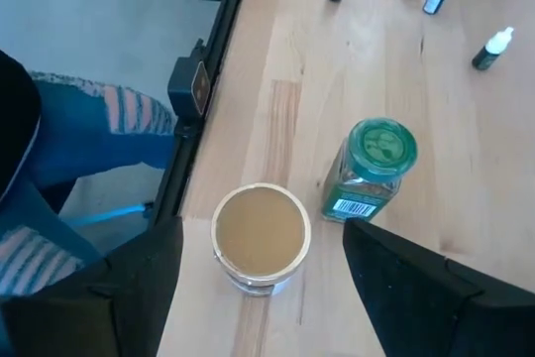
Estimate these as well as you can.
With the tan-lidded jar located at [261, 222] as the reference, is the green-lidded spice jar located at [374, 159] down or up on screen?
Up

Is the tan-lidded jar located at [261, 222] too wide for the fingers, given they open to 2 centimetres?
Yep

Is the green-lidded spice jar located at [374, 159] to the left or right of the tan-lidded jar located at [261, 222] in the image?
Right

